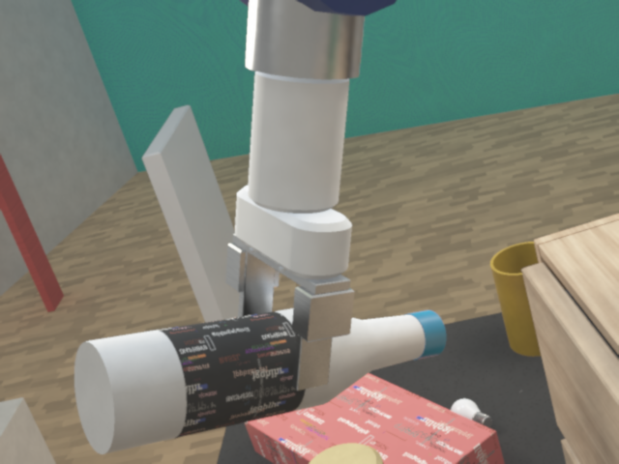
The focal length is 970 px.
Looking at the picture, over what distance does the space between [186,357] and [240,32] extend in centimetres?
407.1

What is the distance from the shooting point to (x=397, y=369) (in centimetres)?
107.8

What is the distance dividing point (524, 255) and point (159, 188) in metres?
1.34

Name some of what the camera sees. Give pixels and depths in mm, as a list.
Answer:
- bottle [225, 373]: 524 mm

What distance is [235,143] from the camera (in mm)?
4749

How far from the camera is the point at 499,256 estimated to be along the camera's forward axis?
40.88 inches

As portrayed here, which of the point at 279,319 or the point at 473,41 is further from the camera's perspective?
the point at 473,41

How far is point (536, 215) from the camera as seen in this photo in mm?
3249

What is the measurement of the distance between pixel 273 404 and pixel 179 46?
13.803 ft

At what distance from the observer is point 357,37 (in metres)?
0.51

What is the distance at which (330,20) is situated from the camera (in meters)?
0.49

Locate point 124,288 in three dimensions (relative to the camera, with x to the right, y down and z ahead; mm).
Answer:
(-706, 216, 3701)

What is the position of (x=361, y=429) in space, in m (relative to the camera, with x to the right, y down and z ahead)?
(0.049, 0.189, 0.925)

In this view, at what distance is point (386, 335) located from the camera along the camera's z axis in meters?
0.60

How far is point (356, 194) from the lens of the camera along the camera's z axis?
3874mm

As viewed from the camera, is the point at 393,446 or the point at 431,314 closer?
the point at 431,314

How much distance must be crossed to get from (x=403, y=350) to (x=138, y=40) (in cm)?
425.3

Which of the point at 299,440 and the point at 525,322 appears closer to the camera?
the point at 299,440
